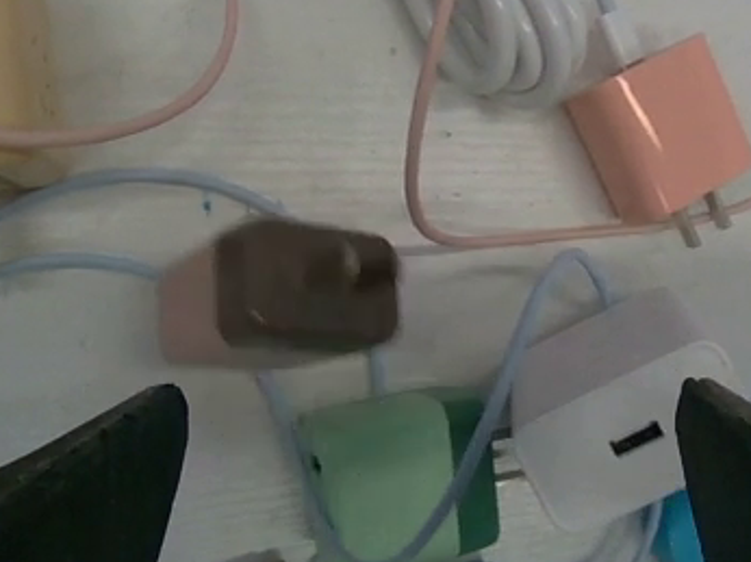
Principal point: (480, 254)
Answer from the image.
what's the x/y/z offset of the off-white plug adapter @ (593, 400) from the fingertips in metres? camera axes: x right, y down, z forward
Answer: (0.034, 0.009, 0.045)
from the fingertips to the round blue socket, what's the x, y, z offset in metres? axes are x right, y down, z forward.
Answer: (0.066, 0.063, 0.102)
